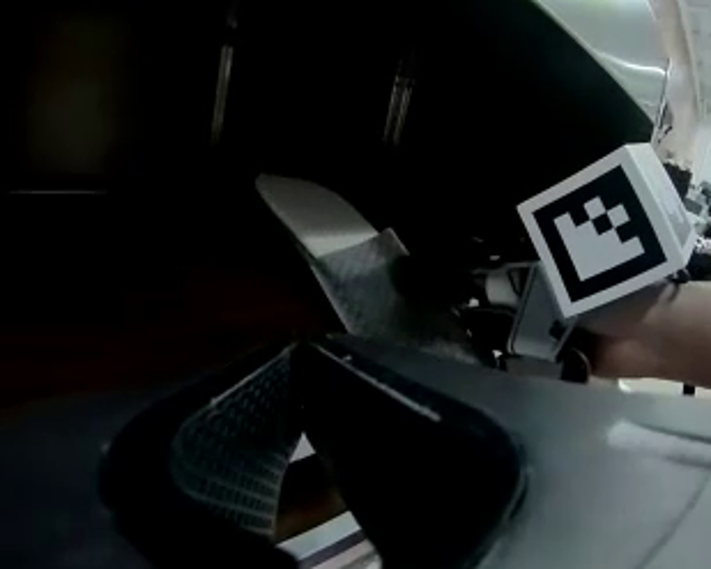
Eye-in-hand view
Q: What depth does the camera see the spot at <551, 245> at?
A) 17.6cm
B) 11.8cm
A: A) 17.6cm
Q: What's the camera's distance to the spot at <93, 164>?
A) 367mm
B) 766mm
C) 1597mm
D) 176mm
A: A) 367mm
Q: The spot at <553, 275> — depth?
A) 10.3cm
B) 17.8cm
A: B) 17.8cm
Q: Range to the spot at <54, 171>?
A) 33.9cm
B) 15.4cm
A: A) 33.9cm
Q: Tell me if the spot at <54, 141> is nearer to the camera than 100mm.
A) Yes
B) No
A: B) No
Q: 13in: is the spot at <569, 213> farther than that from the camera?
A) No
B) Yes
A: A) No
